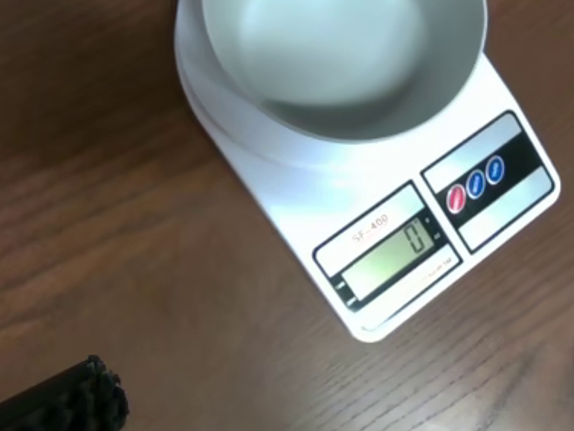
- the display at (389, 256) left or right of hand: right
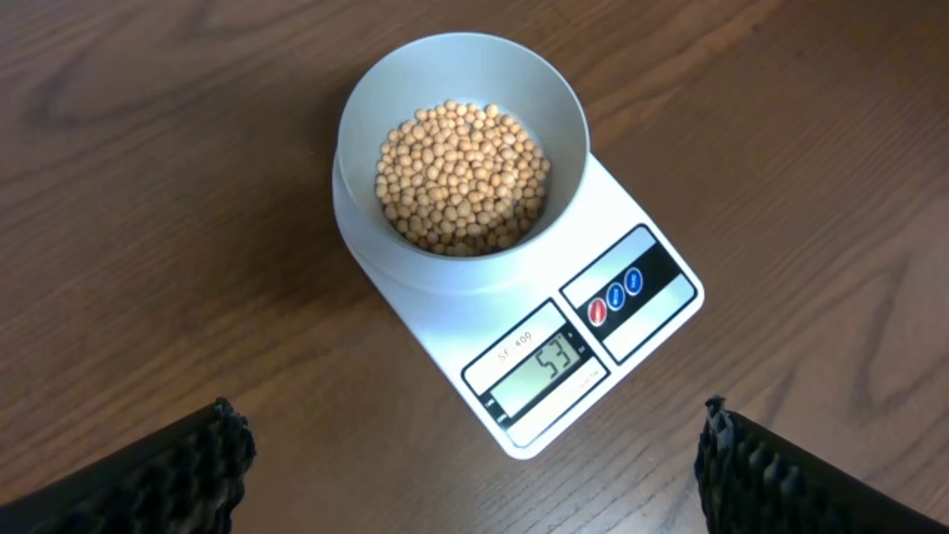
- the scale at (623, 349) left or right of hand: right
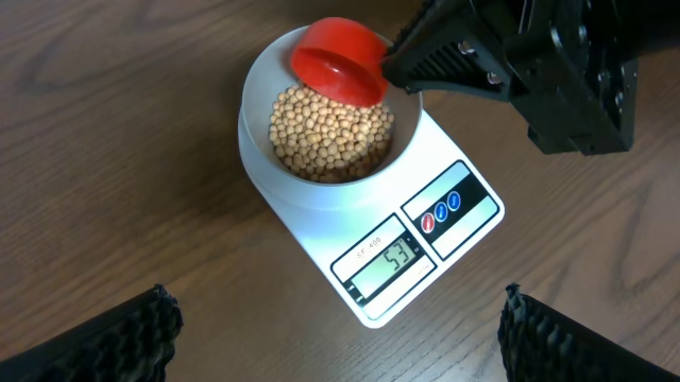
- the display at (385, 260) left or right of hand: right
